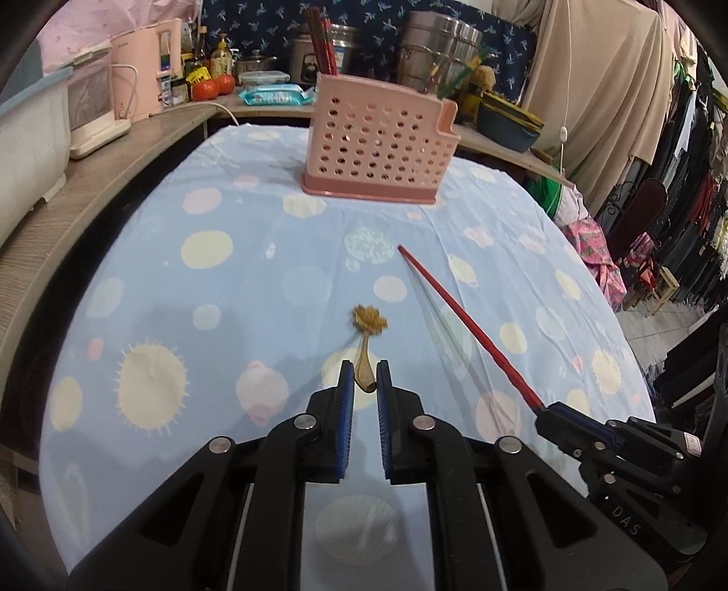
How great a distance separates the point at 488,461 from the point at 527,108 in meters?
1.370

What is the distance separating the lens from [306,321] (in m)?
0.207

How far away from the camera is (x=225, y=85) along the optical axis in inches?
24.03

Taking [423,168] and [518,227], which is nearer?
[423,168]

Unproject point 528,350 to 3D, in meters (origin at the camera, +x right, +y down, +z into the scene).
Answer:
(0.156, 0.053, 0.231)

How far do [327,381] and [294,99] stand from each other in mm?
686

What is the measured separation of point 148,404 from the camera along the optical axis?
0.441ft

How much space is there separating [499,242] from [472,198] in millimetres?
118

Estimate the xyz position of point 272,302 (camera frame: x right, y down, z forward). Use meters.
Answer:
(-0.072, 0.006, 0.211)

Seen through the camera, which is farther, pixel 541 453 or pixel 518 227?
pixel 518 227

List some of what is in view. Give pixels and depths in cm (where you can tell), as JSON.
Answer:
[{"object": "pink kettle", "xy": [145, 67]}, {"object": "counter", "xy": [113, 149]}, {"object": "chopstick", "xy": [464, 318], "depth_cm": 22.3}, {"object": "holder", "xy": [377, 140], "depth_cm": 28.1}, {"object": "small golden spoon", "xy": [367, 331], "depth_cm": 21.2}]

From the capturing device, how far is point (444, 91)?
690 millimetres

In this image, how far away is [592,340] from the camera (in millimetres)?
261

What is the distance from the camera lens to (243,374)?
6.63 inches

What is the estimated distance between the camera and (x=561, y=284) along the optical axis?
1.043ft

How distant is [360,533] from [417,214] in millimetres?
330

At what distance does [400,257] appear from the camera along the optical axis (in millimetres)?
276

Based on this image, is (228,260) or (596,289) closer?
(228,260)
